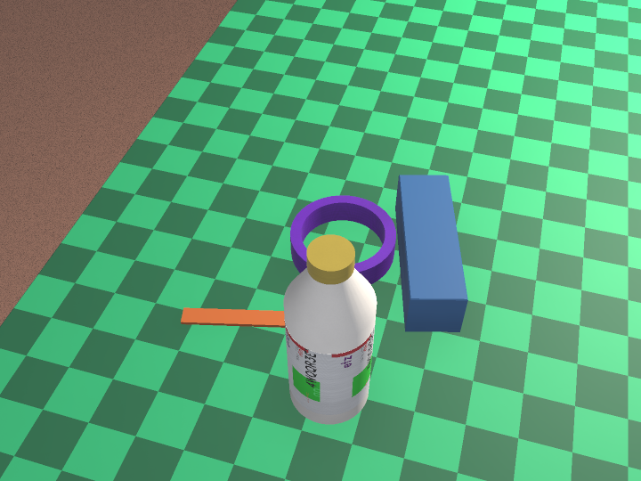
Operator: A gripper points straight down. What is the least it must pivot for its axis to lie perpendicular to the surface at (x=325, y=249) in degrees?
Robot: 0
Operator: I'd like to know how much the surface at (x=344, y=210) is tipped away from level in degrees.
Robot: 90
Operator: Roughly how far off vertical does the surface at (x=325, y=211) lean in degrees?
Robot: 0
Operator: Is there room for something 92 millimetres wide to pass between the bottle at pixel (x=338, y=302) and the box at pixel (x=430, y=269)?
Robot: no
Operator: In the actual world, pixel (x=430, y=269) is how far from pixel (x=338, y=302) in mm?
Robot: 157
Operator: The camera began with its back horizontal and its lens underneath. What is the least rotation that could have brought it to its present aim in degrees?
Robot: 42
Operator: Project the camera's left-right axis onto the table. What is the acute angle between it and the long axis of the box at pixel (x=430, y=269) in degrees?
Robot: 89
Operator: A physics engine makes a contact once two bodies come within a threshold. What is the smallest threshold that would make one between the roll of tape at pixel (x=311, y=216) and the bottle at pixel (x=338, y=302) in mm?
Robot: 67
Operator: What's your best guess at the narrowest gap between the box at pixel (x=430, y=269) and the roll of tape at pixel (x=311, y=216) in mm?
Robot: 4
